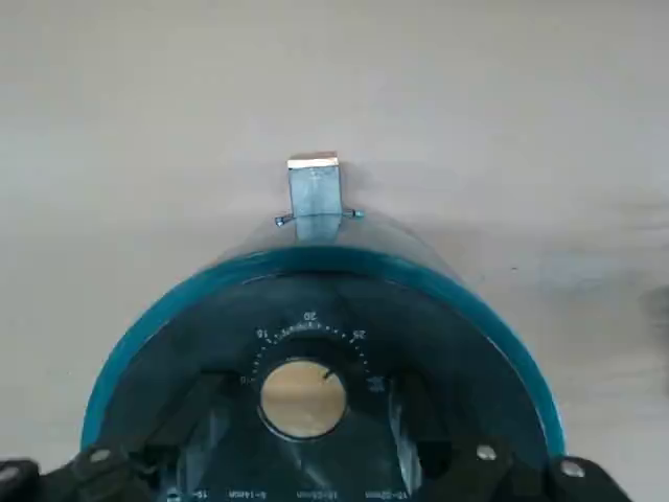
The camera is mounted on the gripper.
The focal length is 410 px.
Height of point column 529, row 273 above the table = 0 mm.
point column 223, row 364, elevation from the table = 262 mm.
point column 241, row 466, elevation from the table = 261 mm.
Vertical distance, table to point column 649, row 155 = 0 mm.
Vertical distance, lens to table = 415 mm.
